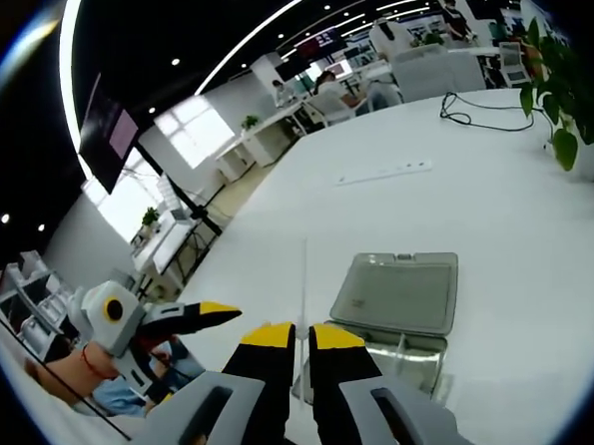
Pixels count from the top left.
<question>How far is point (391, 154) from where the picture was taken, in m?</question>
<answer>About 0.546m.</answer>
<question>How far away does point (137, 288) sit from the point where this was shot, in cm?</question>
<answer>About 260.0cm.</answer>
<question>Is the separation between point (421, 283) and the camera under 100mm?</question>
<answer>No.</answer>
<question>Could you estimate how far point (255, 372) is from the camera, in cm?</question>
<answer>About 5.9cm.</answer>
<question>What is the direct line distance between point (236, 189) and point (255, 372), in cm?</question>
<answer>About 449.7cm.</answer>
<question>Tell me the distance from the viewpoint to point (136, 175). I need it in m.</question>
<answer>About 3.646m.</answer>
